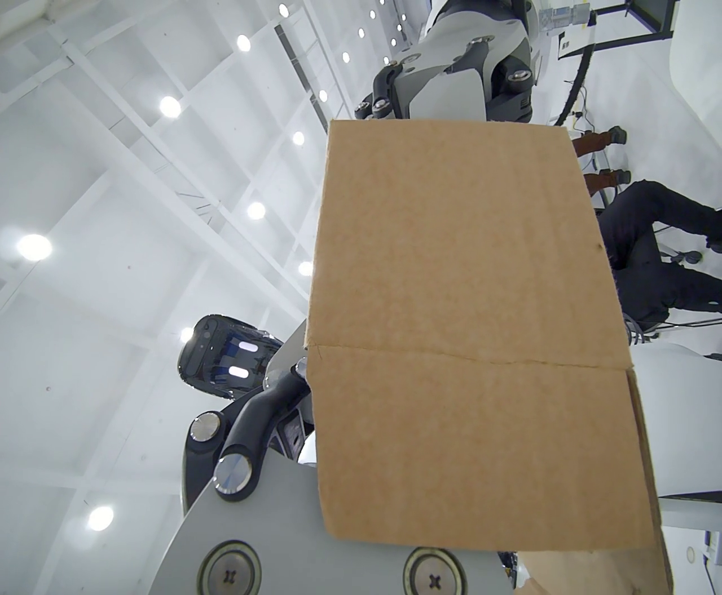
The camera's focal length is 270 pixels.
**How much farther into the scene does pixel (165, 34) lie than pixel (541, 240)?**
3.54 m

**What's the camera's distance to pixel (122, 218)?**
3.70 m

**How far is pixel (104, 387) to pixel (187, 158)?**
3.61 m

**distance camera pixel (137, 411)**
3.95 m

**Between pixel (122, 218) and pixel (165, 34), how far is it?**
2.74 m

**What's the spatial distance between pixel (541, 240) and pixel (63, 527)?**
6.03 m

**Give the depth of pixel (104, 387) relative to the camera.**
3.69 m

